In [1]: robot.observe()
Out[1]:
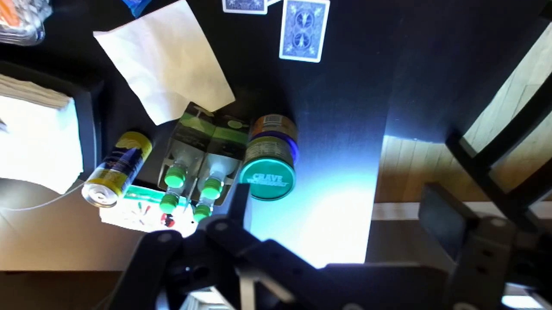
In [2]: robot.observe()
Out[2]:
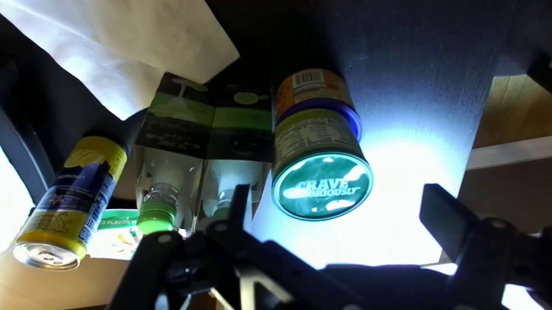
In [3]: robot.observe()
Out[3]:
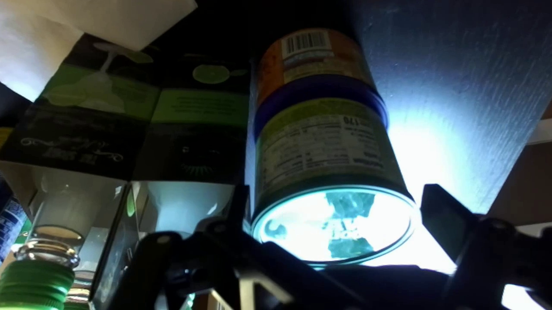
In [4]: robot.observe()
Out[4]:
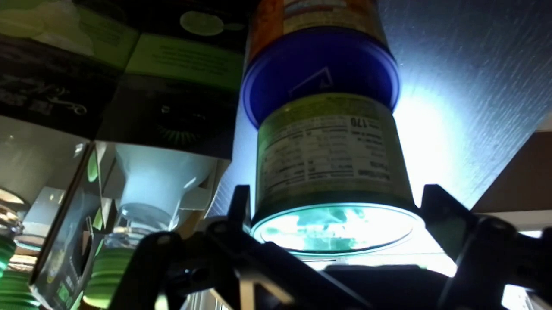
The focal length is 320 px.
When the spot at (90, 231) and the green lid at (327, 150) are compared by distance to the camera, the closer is the green lid at (327, 150).
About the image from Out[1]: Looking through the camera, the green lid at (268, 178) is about 0.467 m away.
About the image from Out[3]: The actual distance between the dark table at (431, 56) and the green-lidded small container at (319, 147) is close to 0.138 m.
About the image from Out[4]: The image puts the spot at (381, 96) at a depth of 0.146 m.
